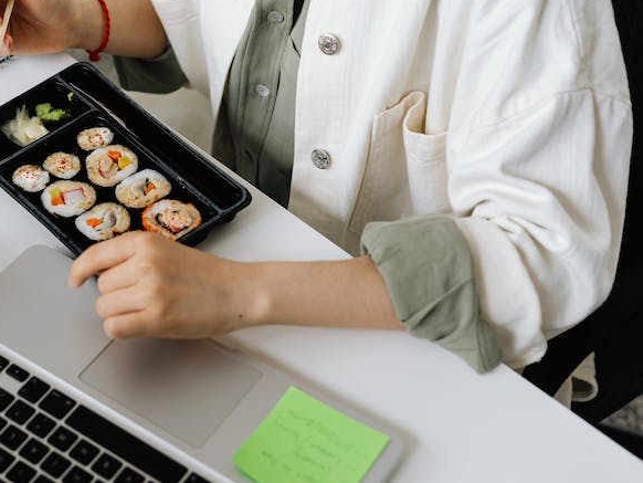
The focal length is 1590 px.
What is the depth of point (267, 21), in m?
1.267
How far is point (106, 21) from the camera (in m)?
1.364
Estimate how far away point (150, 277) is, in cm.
108.1
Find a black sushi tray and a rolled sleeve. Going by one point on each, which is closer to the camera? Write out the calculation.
Black sushi tray: pixel (126, 130), depth ≈ 122.6 cm
Rolled sleeve: pixel (433, 284), depth ≈ 108.8 cm
Compare the depths: 108.8 < 122.6
Closer to the camera: rolled sleeve
